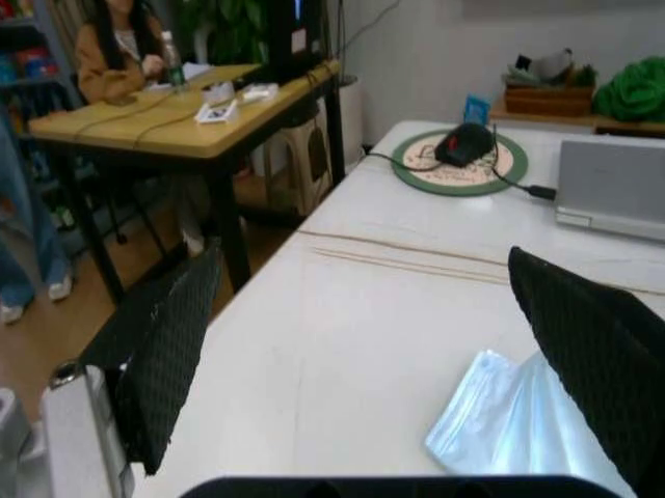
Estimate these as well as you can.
farther target (point column 228, row 48, point column 327, row 385)	point column 228, row 48
farther target (point column 183, row 476, point column 546, row 225)	point column 546, row 225
farther target (point column 537, row 215, point column 575, row 99)	point column 575, row 99
camera range to point column 551, row 89	1.59 m
